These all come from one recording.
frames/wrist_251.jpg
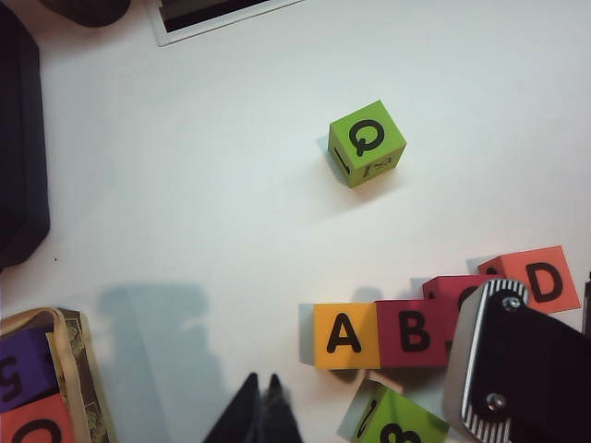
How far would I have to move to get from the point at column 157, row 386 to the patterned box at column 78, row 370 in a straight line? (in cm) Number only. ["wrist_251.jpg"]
6.5
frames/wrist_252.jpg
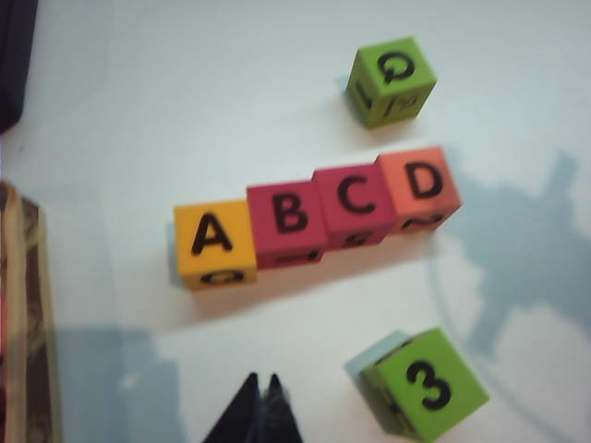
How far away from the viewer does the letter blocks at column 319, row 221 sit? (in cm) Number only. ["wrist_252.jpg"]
28.9
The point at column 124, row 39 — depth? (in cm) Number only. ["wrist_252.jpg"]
39.5
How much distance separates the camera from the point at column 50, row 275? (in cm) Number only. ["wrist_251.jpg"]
40.1
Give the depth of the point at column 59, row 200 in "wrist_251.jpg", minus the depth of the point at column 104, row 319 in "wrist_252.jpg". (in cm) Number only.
12.0
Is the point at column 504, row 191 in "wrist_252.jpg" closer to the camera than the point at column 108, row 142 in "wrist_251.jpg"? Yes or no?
Yes.
